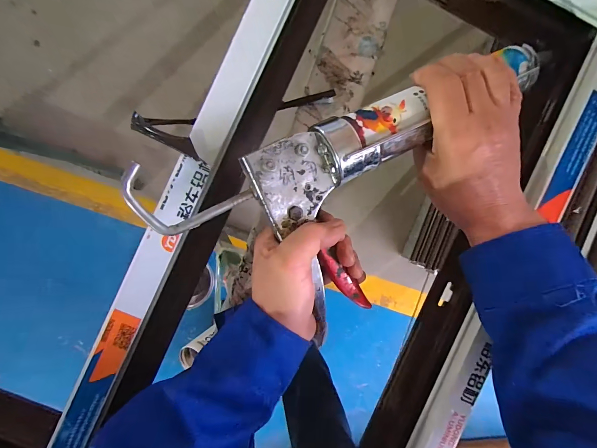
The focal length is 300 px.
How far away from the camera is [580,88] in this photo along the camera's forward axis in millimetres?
294

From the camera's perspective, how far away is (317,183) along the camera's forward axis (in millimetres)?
249

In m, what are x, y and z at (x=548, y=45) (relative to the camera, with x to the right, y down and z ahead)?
(0.280, -0.201, 0.342)

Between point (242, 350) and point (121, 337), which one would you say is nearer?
point (242, 350)

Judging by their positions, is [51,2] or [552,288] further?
[51,2]

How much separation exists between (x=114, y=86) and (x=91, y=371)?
54.20 inches

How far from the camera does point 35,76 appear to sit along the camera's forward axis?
3.564 ft

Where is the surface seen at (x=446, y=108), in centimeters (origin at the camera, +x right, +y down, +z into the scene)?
(11.6, -9.1, 24.0)

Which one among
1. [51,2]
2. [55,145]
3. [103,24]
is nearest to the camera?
[55,145]

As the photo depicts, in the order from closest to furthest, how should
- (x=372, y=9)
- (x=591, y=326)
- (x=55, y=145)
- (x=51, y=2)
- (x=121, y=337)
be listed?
1. (x=591, y=326)
2. (x=121, y=337)
3. (x=372, y=9)
4. (x=55, y=145)
5. (x=51, y=2)

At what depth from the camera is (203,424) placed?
218mm

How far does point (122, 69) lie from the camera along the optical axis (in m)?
1.310

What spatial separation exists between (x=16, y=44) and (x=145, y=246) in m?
1.357

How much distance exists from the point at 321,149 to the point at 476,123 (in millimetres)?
122

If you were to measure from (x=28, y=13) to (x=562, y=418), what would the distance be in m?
1.731

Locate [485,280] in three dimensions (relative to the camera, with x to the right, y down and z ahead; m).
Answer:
(0.157, 0.048, 0.255)

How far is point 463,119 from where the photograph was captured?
0.238 metres

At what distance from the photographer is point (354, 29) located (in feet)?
1.074

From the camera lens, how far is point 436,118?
0.246m

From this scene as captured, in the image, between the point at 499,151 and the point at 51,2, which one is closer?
the point at 499,151

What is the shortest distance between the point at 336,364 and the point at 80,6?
1.721m

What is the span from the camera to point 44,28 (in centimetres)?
114.5

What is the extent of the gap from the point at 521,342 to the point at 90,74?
5.160 ft
